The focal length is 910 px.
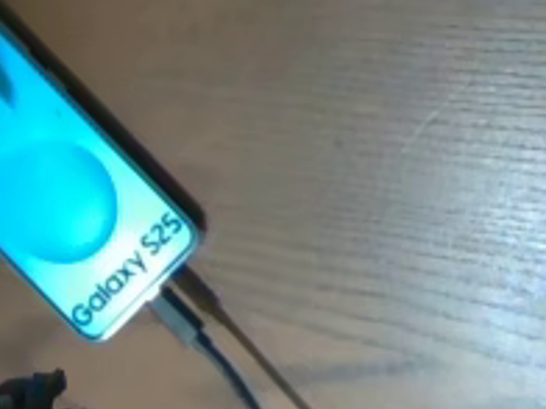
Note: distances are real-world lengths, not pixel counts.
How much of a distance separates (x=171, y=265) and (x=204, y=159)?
45mm

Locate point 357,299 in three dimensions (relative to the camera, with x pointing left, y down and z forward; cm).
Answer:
(-3.3, 3.6, 35.3)

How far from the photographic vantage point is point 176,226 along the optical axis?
37.1cm

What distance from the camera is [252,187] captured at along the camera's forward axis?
0.356m

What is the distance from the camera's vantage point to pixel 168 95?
1.172ft

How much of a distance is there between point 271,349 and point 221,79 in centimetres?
11.4

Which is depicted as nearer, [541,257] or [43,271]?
[541,257]

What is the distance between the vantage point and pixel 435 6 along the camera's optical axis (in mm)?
290

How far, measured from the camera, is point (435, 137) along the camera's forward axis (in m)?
0.309

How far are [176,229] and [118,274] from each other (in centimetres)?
3.2

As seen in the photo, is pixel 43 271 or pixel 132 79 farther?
pixel 43 271

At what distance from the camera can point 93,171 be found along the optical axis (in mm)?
377

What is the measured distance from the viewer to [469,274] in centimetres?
32.4

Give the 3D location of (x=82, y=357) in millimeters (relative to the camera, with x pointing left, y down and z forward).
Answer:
(80, 66, 439)

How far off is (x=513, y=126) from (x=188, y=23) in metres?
0.126

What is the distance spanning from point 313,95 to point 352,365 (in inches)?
4.38

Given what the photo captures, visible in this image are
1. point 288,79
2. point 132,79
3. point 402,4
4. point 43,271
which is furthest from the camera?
point 43,271

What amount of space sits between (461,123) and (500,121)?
0.014 meters

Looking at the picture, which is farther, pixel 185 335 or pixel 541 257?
pixel 185 335

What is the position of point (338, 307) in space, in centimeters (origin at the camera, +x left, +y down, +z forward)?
(-2.6, 3.9, 35.9)

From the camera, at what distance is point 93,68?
370 millimetres

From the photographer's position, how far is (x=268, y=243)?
0.362m

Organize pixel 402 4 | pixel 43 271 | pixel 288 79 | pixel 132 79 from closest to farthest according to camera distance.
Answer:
1. pixel 402 4
2. pixel 288 79
3. pixel 132 79
4. pixel 43 271
